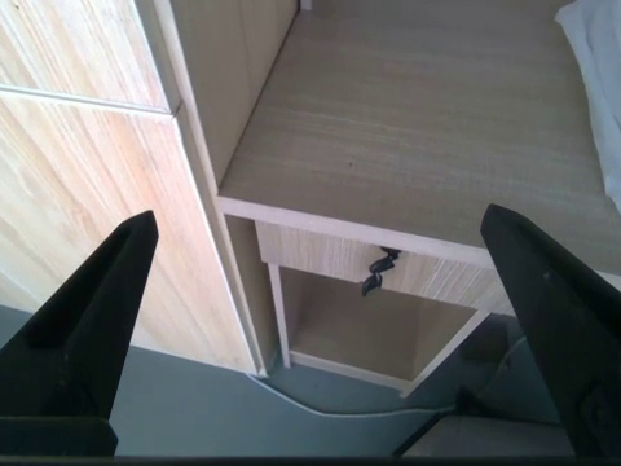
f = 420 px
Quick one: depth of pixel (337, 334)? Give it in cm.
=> 94.1
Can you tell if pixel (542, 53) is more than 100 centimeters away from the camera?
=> no
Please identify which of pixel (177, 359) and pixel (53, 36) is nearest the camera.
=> pixel (53, 36)
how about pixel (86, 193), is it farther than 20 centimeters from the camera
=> yes
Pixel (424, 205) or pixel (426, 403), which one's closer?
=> pixel (424, 205)
